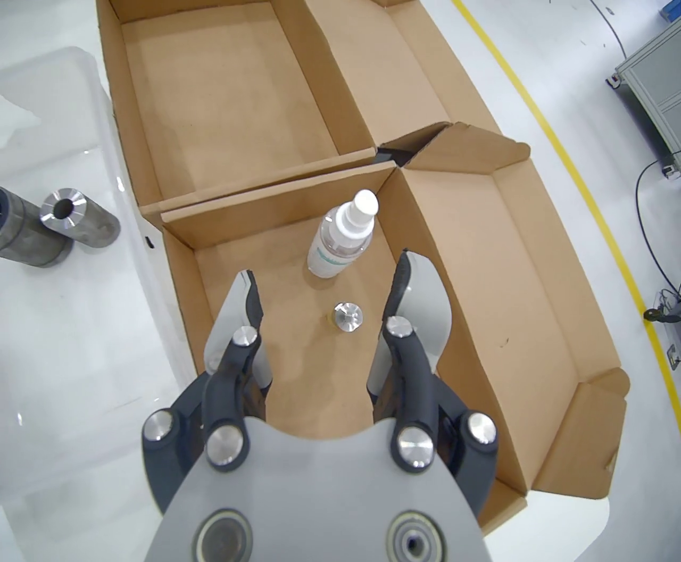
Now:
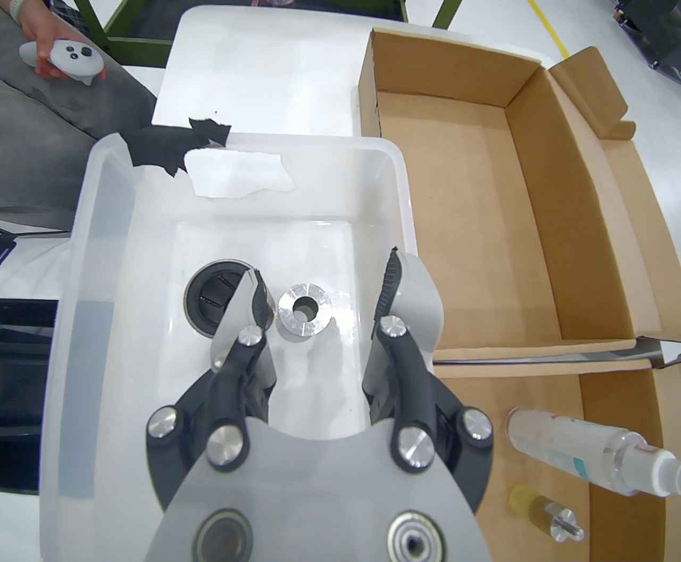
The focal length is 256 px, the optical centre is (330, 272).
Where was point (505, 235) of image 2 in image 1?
[283, 111]
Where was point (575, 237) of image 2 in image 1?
[329, 89]
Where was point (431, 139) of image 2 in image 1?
[196, 46]
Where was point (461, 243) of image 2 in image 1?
[240, 128]
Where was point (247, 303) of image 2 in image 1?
moved
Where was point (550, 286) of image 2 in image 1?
[334, 143]
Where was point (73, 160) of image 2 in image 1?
out of view
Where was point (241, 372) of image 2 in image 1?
on the gripper
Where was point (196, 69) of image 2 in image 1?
out of view
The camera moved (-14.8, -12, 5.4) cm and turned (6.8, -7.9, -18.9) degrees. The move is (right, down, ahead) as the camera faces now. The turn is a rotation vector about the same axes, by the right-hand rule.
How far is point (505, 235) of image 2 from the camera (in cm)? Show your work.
Same point in image 1: (283, 111)
Lens distortion: too large to triangulate
Depth ≈ 27.3 cm
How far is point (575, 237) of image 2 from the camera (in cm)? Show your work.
Same point in image 1: (329, 89)
Lens distortion: too large to triangulate
Depth ≈ 23.9 cm
